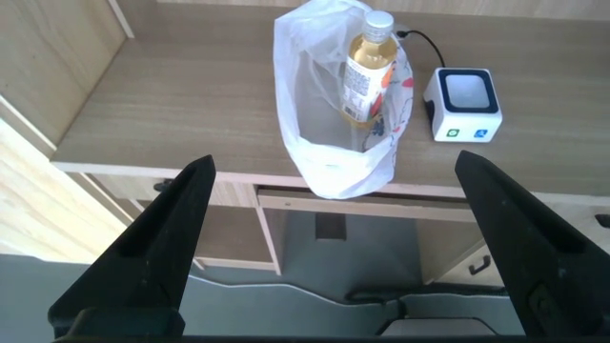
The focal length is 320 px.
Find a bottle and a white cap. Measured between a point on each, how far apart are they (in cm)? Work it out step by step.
Bottle: pixel (372, 56), depth ≈ 43.5 cm
White cap: pixel (377, 18), depth ≈ 41.3 cm
Difference across the image ≈ 4.2 cm
Depth difference = 43.5 - 41.3 = 2.2 cm
Total distance = √(difference across the image² + depth difference²) = √(4.2² + 2.2²) = 4.7 cm
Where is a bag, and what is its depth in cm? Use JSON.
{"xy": [344, 172], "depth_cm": 42.0}
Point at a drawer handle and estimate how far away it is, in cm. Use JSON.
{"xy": [475, 271], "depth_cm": 81.1}
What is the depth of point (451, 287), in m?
1.084
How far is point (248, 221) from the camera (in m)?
1.099
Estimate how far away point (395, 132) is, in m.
0.427
